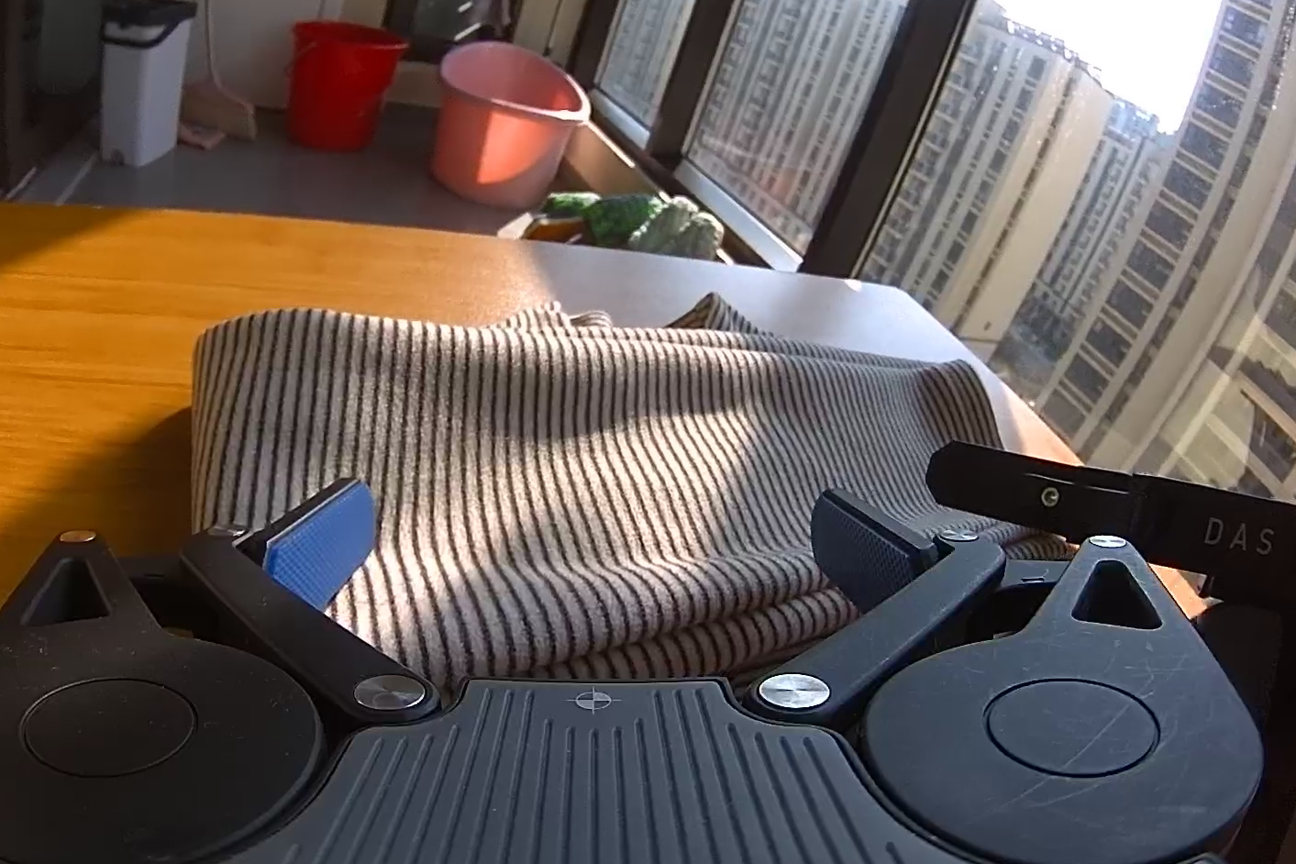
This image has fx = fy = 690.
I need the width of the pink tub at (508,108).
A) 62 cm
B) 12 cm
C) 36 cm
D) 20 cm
C
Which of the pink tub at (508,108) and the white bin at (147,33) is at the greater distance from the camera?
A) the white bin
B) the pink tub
B
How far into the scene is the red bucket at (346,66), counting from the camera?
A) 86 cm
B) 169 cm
B
